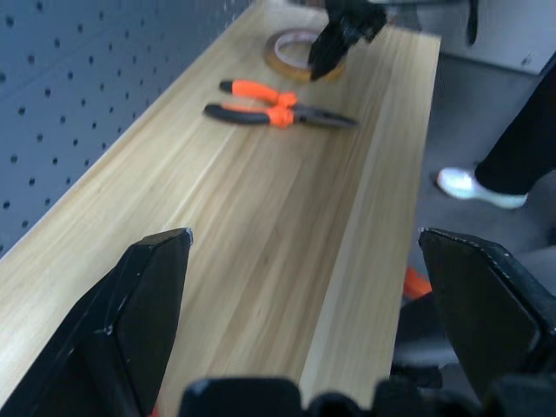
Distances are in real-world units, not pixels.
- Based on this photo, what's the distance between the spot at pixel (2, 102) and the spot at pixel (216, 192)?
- About 16.7 cm
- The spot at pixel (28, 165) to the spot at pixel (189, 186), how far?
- About 12.5 cm
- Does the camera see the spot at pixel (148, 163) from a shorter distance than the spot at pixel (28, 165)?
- Nope
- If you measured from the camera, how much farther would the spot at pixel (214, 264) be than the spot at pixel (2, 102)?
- About 6.7 cm
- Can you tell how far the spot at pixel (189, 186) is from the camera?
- About 32.0 cm
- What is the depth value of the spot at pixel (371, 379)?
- About 23.1 cm
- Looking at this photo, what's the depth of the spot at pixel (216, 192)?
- About 32.0 cm
